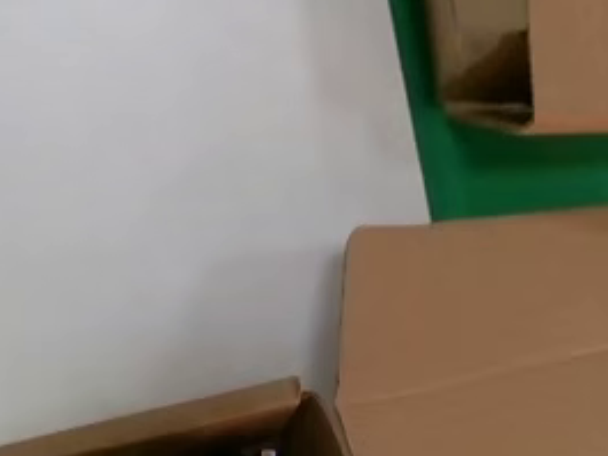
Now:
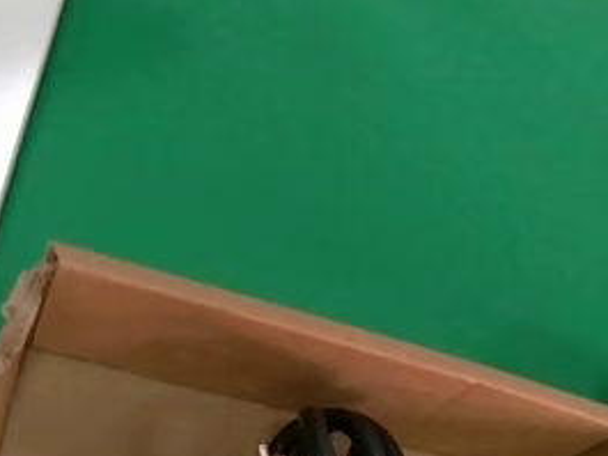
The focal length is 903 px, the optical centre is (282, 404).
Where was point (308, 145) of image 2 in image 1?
out of view
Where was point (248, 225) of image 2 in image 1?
out of view
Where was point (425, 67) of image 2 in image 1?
out of view
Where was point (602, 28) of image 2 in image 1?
out of view
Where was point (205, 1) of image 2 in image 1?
out of view
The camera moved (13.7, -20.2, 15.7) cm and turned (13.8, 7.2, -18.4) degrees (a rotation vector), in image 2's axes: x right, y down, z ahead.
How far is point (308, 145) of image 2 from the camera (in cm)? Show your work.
Match in image 1: out of view, so can't triangulate
Estimated depth ≈ 31.6 cm
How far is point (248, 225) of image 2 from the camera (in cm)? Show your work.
Match in image 1: out of view, so can't triangulate
Estimated depth ≈ 29.7 cm
